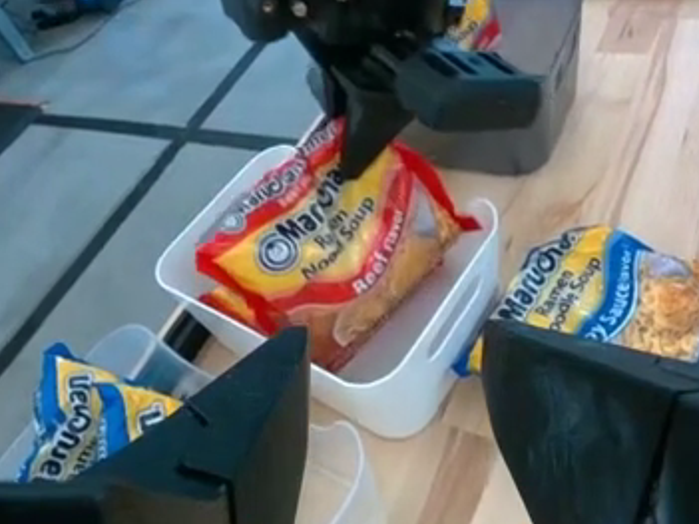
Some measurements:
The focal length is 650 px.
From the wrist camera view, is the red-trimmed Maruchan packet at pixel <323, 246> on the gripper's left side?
Yep.
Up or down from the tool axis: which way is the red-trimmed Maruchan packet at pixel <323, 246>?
Down.
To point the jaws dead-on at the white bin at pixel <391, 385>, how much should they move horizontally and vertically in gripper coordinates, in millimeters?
20 millimeters right; 132 millimeters down.
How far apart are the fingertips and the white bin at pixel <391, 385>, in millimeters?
238 millimeters.
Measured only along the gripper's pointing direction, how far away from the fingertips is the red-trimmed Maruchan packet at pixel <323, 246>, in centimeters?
25.4 centimeters.
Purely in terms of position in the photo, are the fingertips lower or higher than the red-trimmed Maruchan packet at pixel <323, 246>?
Lower.
